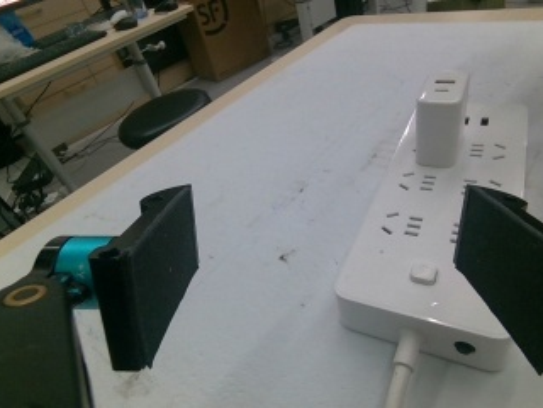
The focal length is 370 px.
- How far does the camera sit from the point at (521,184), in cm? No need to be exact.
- 22cm.
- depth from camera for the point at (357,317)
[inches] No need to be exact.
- 8in.
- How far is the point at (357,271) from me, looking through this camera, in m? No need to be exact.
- 0.20m.
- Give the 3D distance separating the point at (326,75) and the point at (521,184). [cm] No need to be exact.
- 33cm.
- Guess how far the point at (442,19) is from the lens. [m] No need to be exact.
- 0.56m.
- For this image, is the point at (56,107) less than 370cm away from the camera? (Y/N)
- Y.
